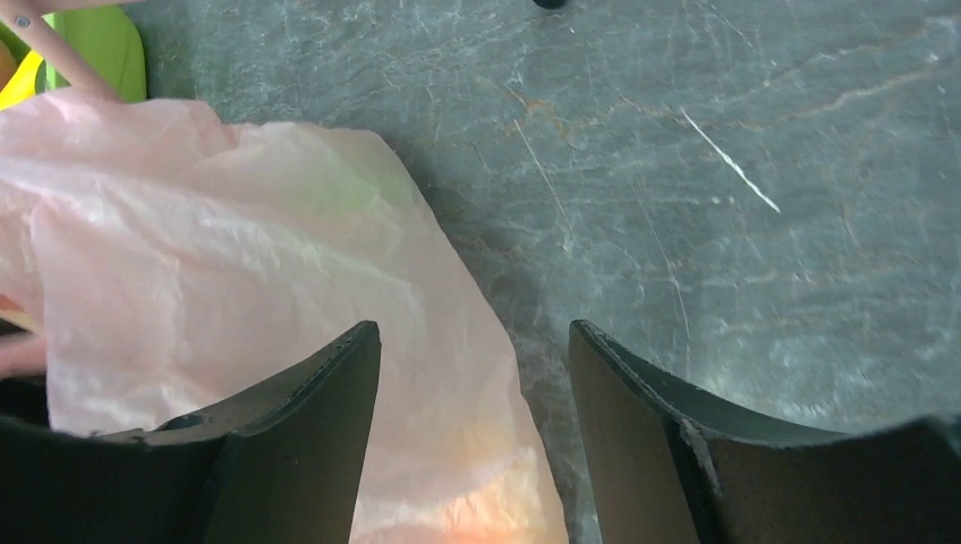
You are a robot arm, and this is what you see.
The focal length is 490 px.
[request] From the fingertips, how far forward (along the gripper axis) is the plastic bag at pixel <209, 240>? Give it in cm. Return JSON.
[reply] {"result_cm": 4.8}
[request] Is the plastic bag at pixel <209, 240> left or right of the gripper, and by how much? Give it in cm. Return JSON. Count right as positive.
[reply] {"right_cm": -10.3}
